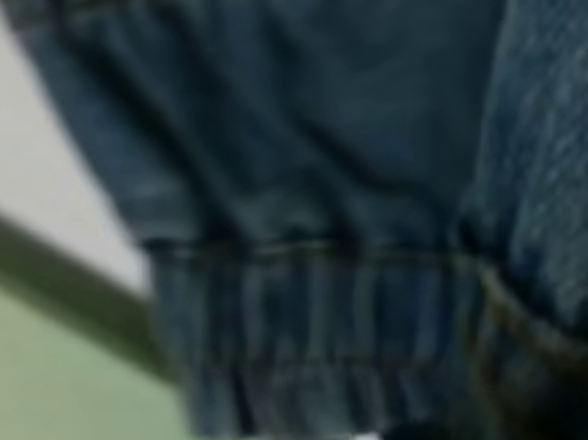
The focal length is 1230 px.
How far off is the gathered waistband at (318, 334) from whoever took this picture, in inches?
About 9.4 in

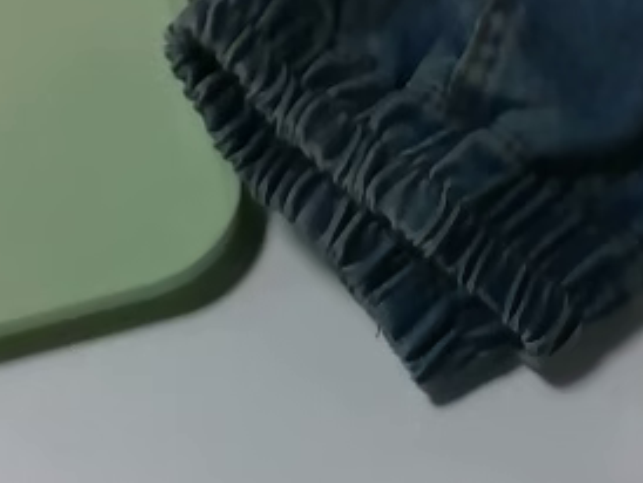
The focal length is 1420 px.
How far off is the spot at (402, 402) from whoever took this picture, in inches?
About 15.0 in

